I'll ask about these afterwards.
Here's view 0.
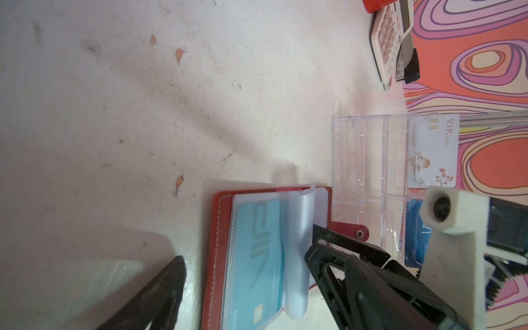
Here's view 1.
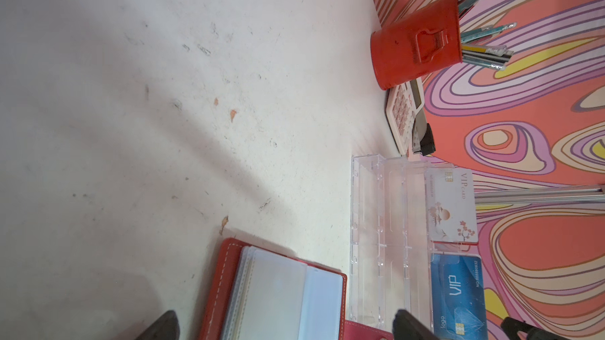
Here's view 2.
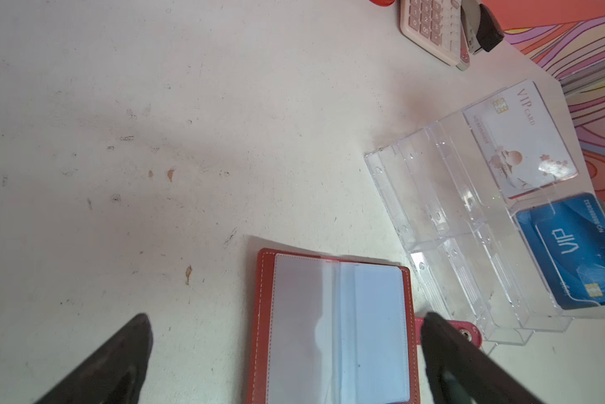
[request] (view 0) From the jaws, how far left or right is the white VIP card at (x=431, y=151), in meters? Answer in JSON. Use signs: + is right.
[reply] {"right_m": 0.220}
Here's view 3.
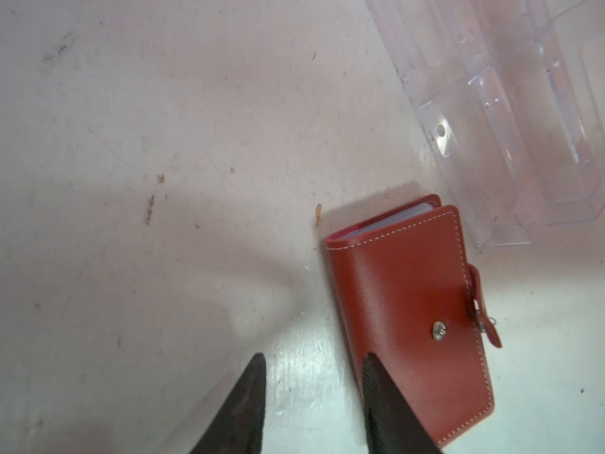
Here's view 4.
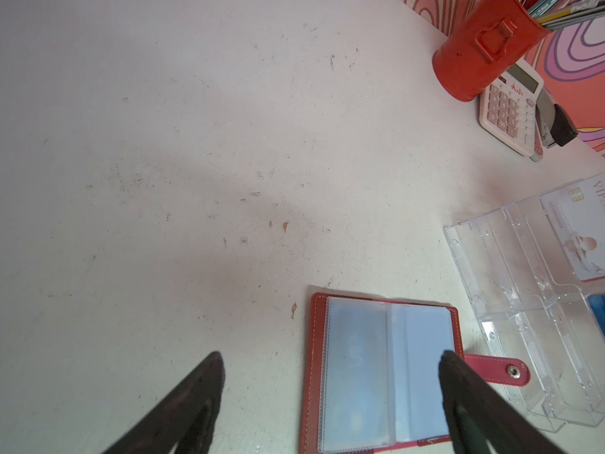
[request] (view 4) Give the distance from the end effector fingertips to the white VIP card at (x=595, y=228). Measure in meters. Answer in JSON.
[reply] {"answer_m": 0.309}
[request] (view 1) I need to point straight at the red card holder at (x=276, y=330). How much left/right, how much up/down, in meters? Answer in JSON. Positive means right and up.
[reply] {"right_m": -0.005, "up_m": -0.045}
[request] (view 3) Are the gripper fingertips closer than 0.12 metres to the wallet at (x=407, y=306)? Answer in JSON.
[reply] {"answer": true}
